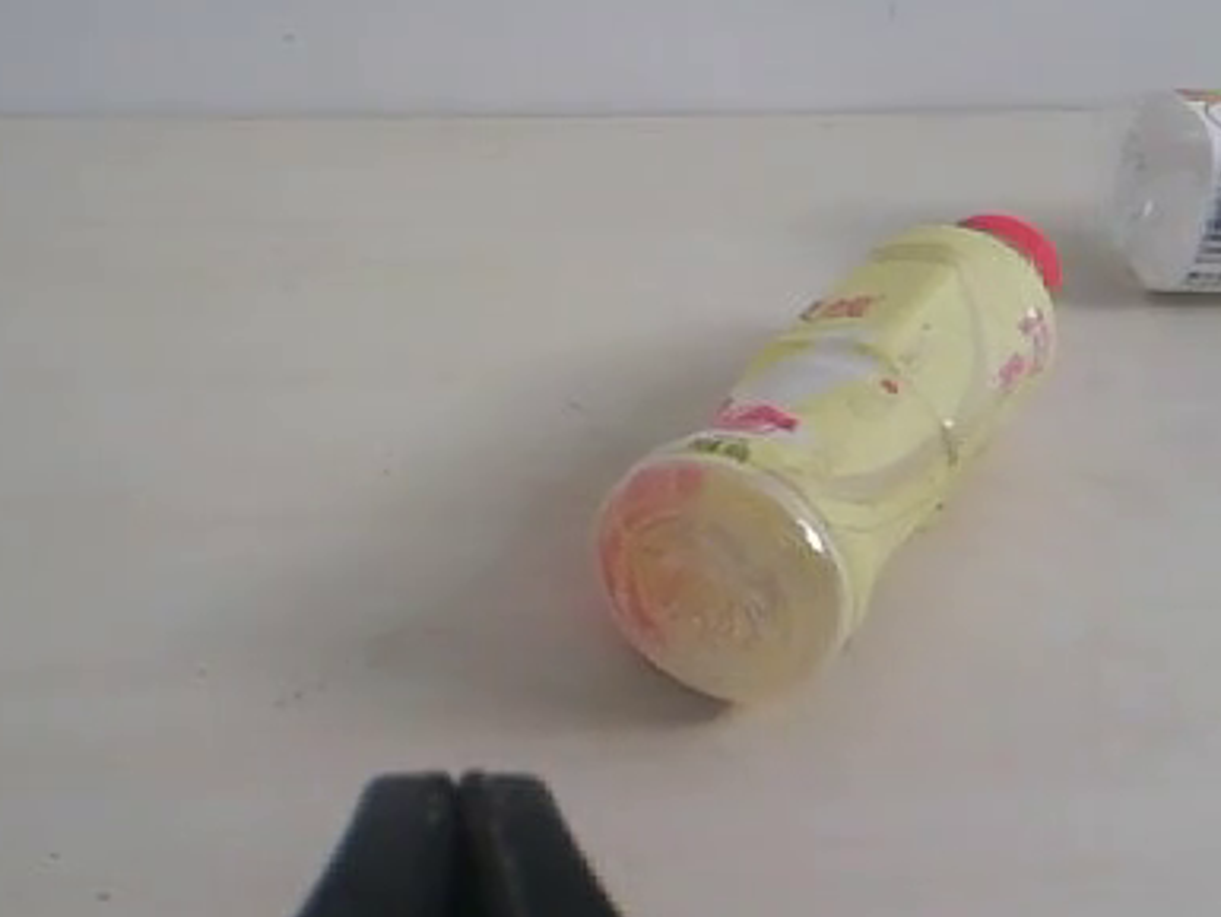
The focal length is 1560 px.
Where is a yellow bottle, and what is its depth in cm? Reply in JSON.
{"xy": [753, 531], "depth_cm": 32.5}
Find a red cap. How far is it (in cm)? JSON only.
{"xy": [984, 226], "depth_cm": 47.7}
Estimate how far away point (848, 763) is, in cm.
36.0
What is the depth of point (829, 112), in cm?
67.9
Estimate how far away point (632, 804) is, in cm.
34.7
